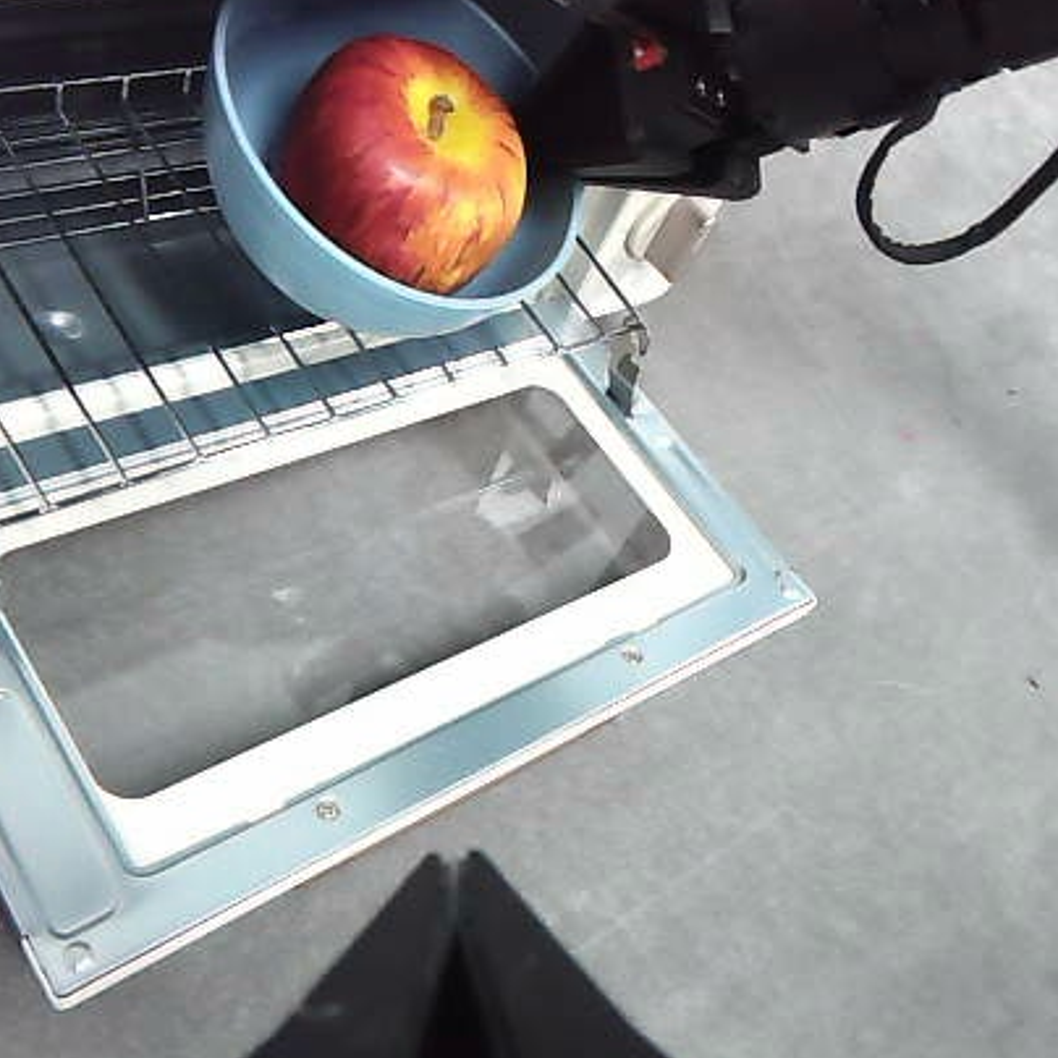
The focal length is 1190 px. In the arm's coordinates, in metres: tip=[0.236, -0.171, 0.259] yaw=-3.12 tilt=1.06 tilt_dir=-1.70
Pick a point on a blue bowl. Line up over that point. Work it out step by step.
Blue bowl: pixel (255, 87)
Where the gripper would land: below the picture
Error right in the picture: about -0.041 m
Error up in the picture: about 0.288 m
Picture right, in the arm's axes = (cos(yaw), sin(yaw)) = (cos(-3.12), sin(-3.12)) = (-1.000, -0.022)
Picture up, in the arm's axes = (-sin(yaw), cos(yaw)) = (0.022, -1.000)
Move = error right * picture right + error up * picture up = -0.041 * (-1.000, -0.022) + 0.288 * (0.022, -1.000) = (0.047, -0.287) m
Target = tip + move = (0.236, -0.171) + (0.047, -0.287) = (0.283, -0.458) m
Distance to move = sqrt(0.047^2 + (-0.287)^2) = 0.291 m
Lined up already (within 0.02 m)? 0.291 >= 0.02, so no
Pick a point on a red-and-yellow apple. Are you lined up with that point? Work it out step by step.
Red-and-yellow apple: pixel (404, 163)
Where the gripper would land: below the picture
Error right in the picture: about 0.004 m
Error up in the picture: about 0.259 m
Picture right, in the arm's axes = (cos(yaw), sin(yaw)) = (cos(-3.12), sin(-3.12)) = (-1.000, -0.022)
Picture up, in the arm's axes = (-sin(yaw), cos(yaw)) = (0.022, -1.000)
Move = error right * picture right + error up * picture up = 0.004 * (-1.000, -0.022) + 0.259 * (0.022, -1.000) = (0.002, -0.259) m
Target = tip + move = (0.236, -0.171) + (0.002, -0.259) = (0.238, -0.430) m
Distance to move = sqrt(0.002^2 + (-0.259)^2) = 0.259 m
Lined up (within 0.02 m)? 0.259 >= 0.02, so no
